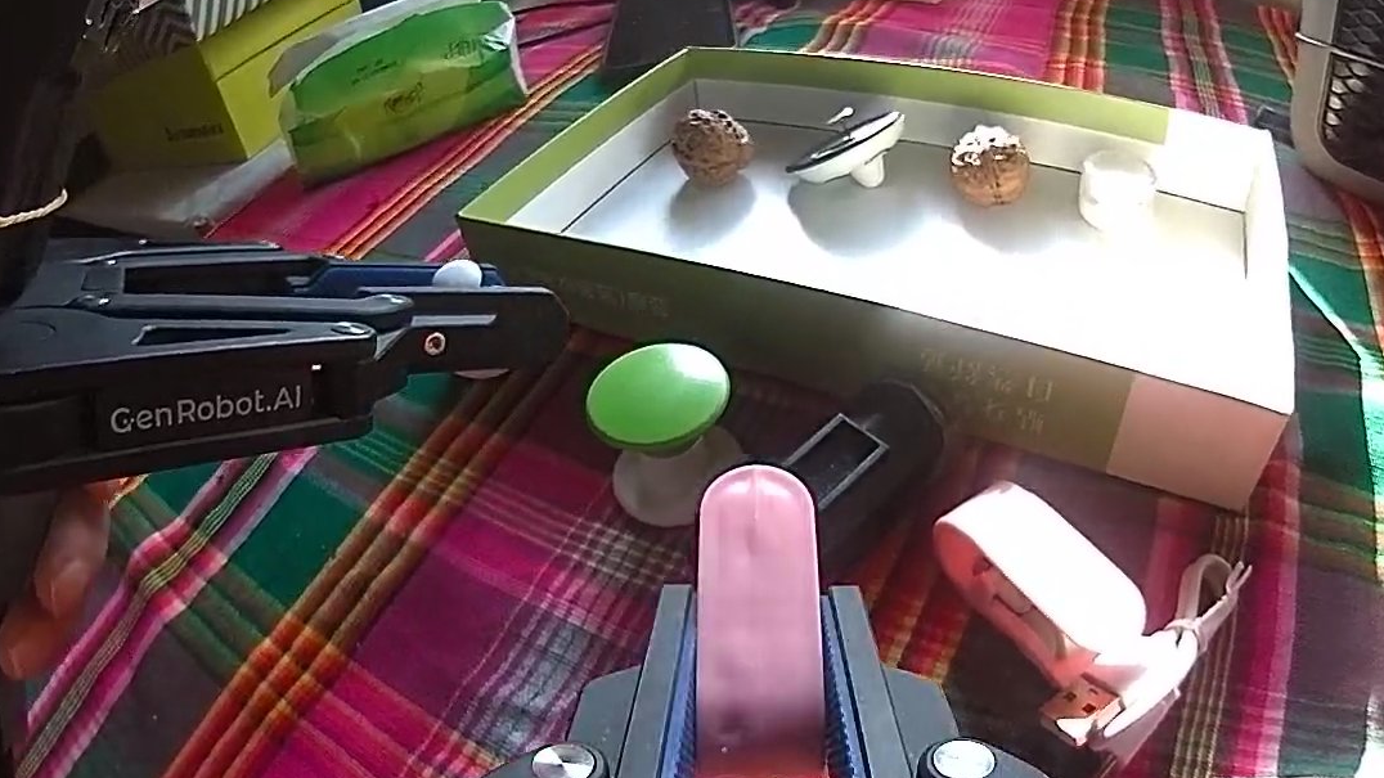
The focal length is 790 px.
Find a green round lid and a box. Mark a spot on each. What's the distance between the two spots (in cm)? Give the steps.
Green round lid: pixel (652, 399), depth ≈ 17.8 cm
Box: pixel (773, 283), depth ≈ 19.1 cm
Difference in the image plane ≈ 4.0 cm
Depth difference = 19.1 - 17.8 = 1.3 cm
Distance = sqrt(difference in the image plane^2 + depth difference^2) = sqrt(4.0^2 + 1.3^2) = 4.2 cm
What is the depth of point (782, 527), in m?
0.117
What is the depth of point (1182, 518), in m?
0.168
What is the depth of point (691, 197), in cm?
29.2
